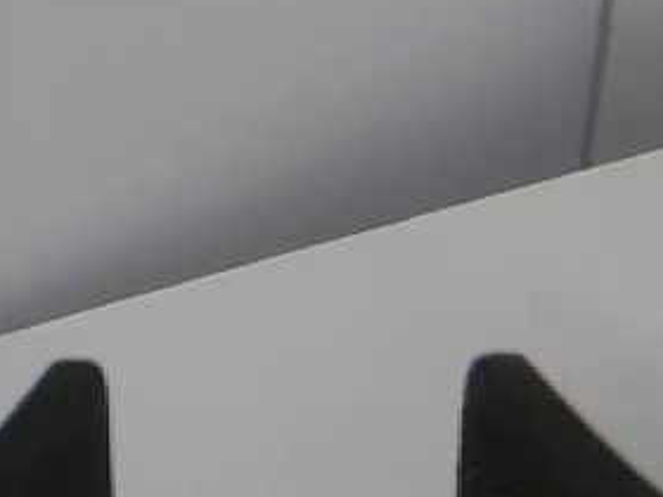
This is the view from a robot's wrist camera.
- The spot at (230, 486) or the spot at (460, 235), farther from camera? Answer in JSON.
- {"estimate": "spot at (460, 235)"}
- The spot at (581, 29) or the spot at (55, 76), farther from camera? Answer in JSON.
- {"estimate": "spot at (581, 29)"}
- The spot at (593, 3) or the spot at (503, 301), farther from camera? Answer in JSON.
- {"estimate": "spot at (593, 3)"}
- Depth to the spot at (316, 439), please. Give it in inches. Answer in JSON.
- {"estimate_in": 17.5}
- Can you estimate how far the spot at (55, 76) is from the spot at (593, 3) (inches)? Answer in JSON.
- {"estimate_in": 11.2}
